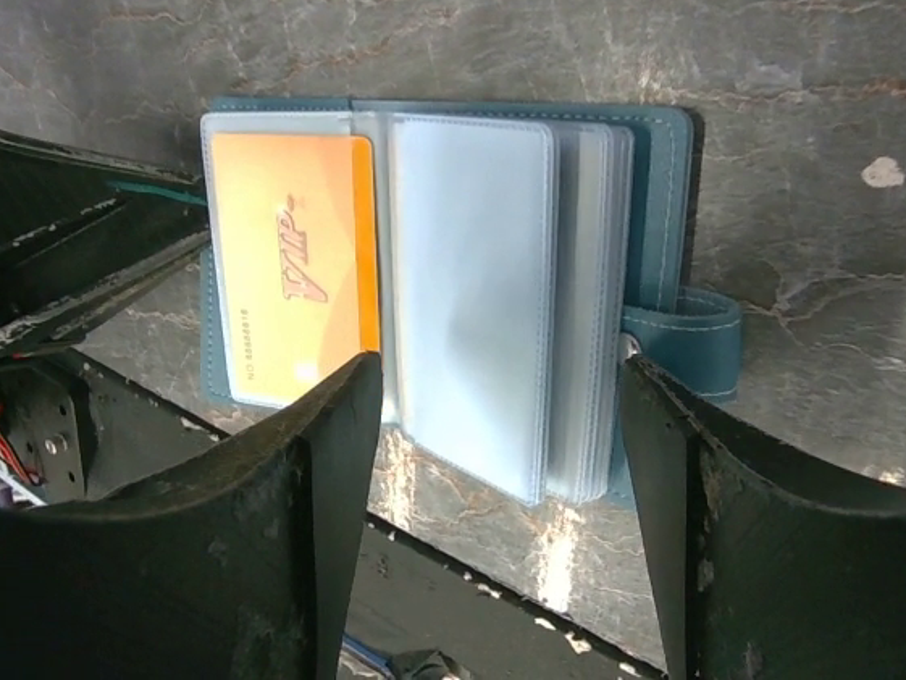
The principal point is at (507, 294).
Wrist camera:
Q: Find x, y, z, in mm, such that the orange card is at the fingertip point plus (x, y, z) along the camera axes x right, y down, z forward.
A: (-62, -47, 38)
Q: Measured from the gripper fingertips, where does the teal wallet sit? Use mm and the camera axes x right, y down, z forward, and give x, y, z.
A: (42, -10, -5)
